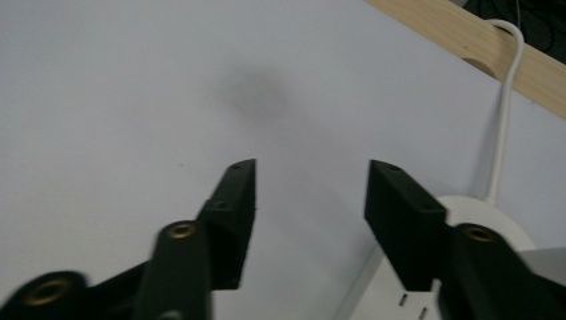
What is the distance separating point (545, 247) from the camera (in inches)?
8.39

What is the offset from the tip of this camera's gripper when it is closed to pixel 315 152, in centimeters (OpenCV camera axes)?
(1.8, -1.2, 11.9)

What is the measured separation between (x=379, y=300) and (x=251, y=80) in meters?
0.194

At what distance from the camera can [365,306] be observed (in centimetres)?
16.6

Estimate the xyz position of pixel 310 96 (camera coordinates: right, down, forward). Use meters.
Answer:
(0.024, -0.055, 0.251)

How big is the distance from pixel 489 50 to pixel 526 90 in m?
0.063

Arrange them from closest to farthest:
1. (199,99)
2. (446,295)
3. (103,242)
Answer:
(446,295) < (103,242) < (199,99)

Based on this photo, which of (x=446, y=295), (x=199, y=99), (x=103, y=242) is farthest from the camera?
(x=199, y=99)

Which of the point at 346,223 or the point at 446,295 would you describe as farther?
the point at 346,223

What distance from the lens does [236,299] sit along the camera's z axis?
0.191 meters

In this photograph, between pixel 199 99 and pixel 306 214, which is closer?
pixel 306 214

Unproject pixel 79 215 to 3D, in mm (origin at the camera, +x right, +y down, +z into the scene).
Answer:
(-145, 40, 206)

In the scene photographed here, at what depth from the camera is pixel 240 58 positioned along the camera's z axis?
0.263 m

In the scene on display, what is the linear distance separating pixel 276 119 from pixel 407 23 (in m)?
0.188

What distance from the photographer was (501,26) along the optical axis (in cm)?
31.2

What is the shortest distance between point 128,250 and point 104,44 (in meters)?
0.188

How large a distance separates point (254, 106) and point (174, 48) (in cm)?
9.6

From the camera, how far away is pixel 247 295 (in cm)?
19.2

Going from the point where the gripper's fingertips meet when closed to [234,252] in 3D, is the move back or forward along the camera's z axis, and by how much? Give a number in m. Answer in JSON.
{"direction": "back", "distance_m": 0.039}

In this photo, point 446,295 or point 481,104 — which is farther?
point 481,104

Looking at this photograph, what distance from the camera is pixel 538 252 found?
123 millimetres

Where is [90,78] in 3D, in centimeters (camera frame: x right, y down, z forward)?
(-16.7, -7.1, 24.9)

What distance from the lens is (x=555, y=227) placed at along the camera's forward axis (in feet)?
0.717

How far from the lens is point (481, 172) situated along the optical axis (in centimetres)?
23.2

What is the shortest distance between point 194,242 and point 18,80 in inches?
11.28

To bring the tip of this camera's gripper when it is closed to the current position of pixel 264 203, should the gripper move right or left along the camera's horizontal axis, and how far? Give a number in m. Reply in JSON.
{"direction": "left", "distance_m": 0.022}

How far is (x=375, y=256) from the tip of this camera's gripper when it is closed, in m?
0.113
